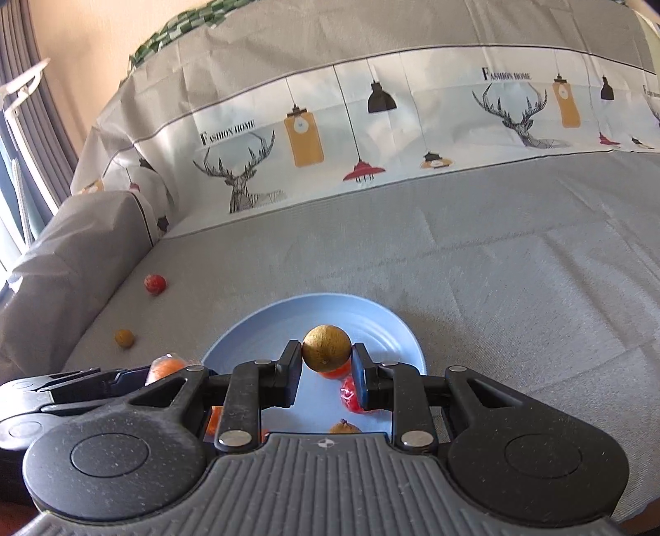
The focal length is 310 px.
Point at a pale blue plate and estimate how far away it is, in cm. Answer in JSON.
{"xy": [260, 335], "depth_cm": 29.5}
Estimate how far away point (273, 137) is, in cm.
58.6
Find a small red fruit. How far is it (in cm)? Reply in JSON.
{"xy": [154, 283], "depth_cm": 42.3}
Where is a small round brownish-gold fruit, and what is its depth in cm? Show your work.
Location: (326, 345)
Endpoints: (326, 324), (326, 372)
Size in pixels = 372 − 324 = 48 px
Actual size ≈ 2.1 cm
Depth = focal length × actual size / size in pixels = 310 × 2.1 / 48 = 13.6 cm
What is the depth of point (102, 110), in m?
0.56
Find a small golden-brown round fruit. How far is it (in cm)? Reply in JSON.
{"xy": [124, 337], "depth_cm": 34.3}
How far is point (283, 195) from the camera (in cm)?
57.8
